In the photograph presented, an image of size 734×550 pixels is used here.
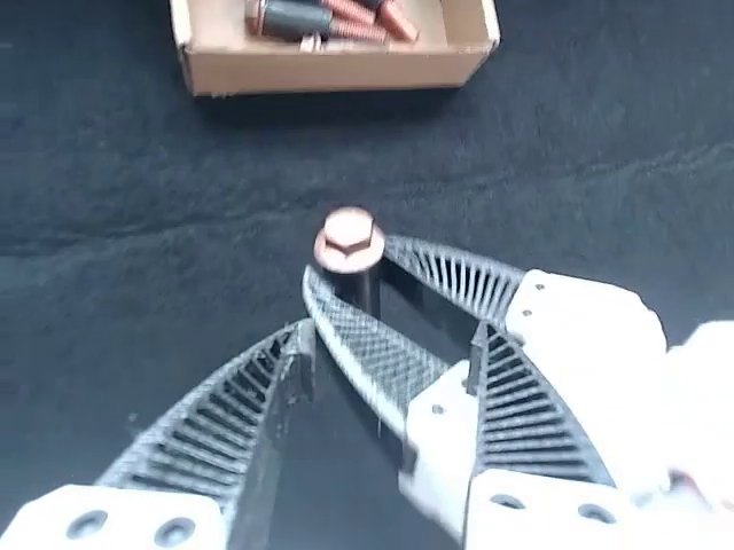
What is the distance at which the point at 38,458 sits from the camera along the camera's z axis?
21.4 centimetres

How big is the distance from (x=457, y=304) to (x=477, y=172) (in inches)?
5.92

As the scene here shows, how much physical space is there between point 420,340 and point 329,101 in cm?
12.6

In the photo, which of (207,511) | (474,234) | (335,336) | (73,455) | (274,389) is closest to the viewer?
(207,511)

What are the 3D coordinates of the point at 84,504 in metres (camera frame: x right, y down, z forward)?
(-0.039, 0.031, 0.071)

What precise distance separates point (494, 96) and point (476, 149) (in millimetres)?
32

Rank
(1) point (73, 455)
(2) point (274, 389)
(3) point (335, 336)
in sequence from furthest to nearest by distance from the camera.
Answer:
1. (1) point (73, 455)
2. (3) point (335, 336)
3. (2) point (274, 389)

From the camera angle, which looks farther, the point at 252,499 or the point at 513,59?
the point at 513,59

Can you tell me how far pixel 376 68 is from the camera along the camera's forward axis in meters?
0.251

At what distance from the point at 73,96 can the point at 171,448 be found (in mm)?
208

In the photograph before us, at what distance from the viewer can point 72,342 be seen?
0.726ft

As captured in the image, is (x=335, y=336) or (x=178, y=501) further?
(x=335, y=336)

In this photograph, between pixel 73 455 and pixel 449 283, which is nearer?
pixel 449 283

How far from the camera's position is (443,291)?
0.137 metres

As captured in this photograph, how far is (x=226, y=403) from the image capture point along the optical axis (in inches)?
3.76

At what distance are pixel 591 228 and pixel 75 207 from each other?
0.252 metres

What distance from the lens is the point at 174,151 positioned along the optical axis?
23.7 centimetres

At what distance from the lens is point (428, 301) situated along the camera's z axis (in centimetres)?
14.3

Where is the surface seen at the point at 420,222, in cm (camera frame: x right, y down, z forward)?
(2.6, -2.6, 25.8)

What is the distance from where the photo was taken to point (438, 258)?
0.145 metres

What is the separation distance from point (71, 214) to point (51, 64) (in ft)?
0.226

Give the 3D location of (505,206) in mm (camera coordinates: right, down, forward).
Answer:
(71, -35, 269)

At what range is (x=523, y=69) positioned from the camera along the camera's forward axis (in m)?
0.280
